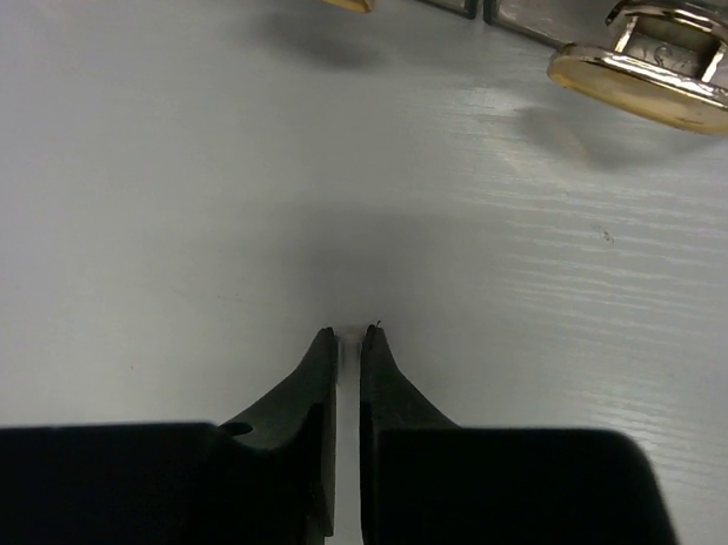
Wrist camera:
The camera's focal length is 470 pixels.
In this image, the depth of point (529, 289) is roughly 14.0 centimeters.
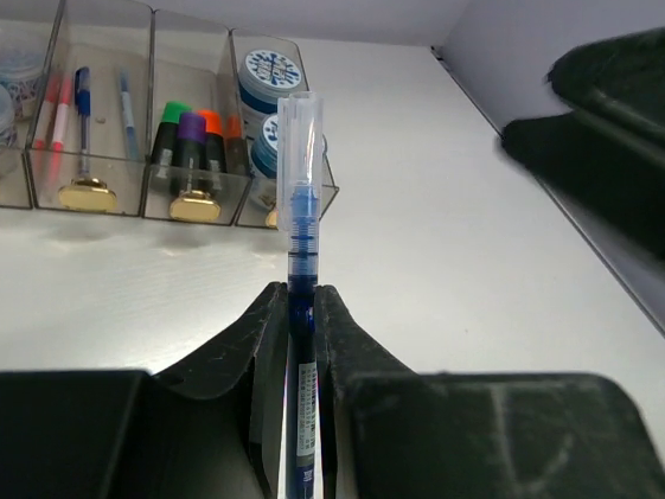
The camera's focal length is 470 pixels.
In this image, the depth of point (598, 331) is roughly 53.7 centimeters.
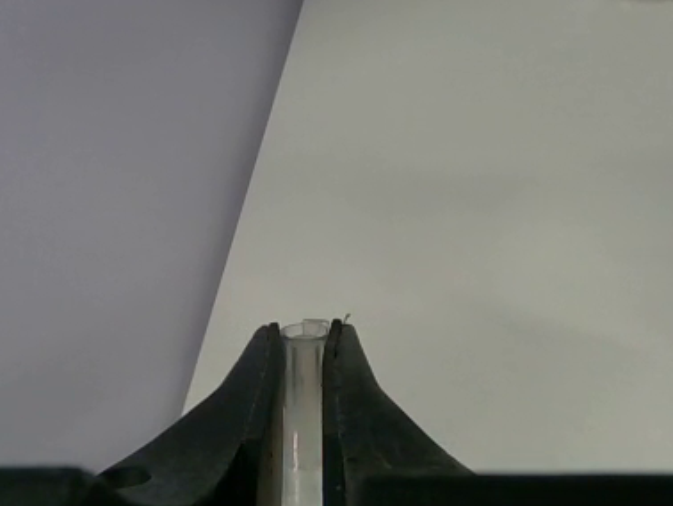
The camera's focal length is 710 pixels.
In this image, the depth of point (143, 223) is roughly 68.7 centimeters.
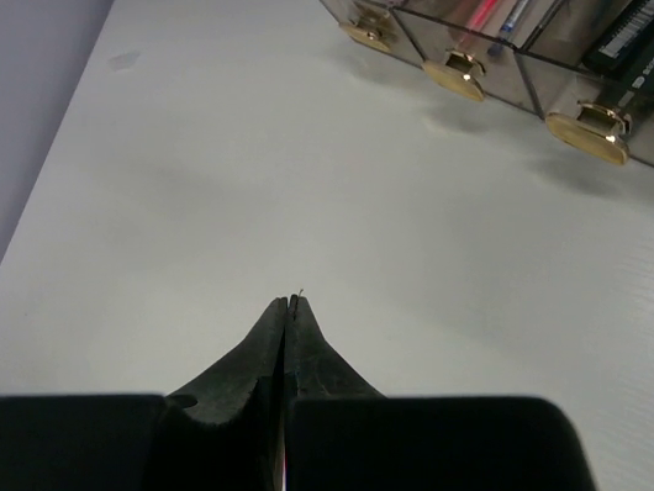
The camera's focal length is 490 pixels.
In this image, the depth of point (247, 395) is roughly 7.6 centimeters.
